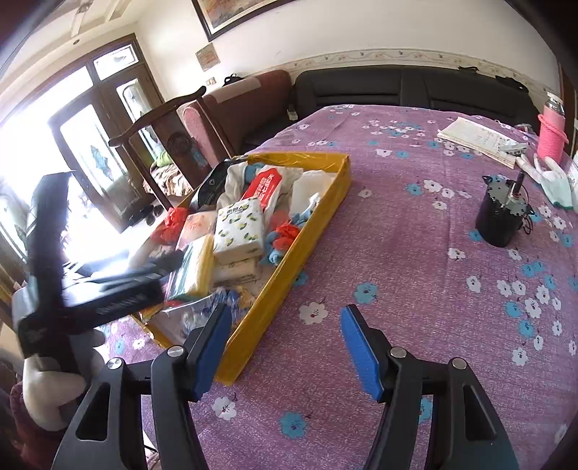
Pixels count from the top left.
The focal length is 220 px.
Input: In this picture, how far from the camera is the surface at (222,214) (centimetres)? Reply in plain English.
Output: From where the picture was taken, the surface at (222,214) is about 25.6 centimetres away.
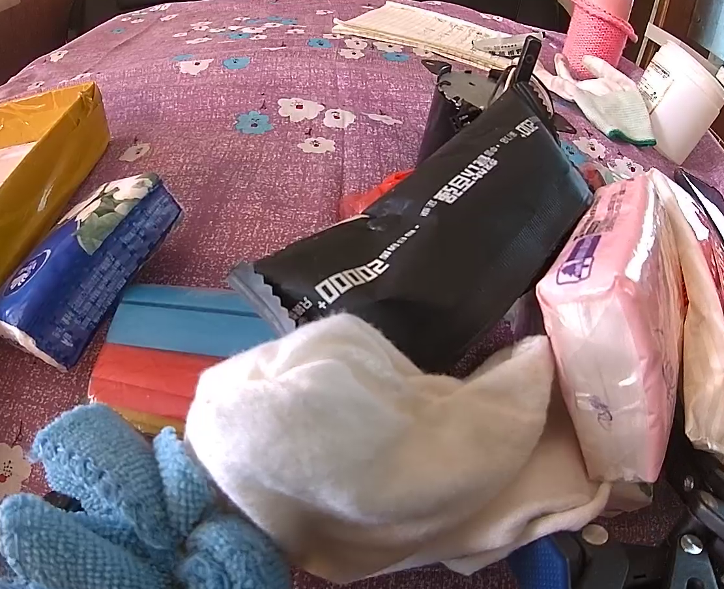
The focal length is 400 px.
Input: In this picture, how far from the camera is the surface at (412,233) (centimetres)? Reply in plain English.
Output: From where the picture was taken, the surface at (412,233) is about 9.2 centimetres away.
